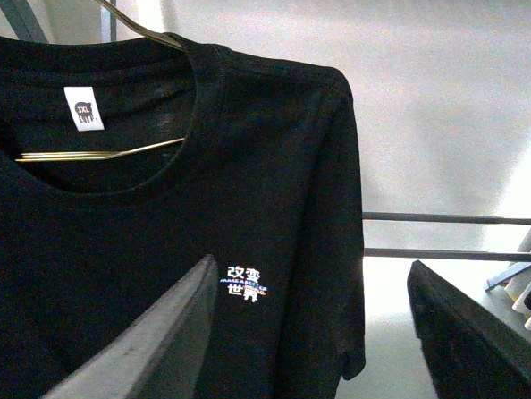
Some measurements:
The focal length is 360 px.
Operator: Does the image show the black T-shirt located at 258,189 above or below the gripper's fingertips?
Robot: Above.
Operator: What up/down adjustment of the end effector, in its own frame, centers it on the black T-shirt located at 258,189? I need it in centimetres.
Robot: Down 6.0 centimetres.
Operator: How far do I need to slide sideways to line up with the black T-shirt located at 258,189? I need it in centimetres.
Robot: Left 2.2 centimetres.
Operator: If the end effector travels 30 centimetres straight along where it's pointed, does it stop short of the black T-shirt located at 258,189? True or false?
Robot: False.
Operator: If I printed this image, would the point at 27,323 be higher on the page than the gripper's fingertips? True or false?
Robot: False.
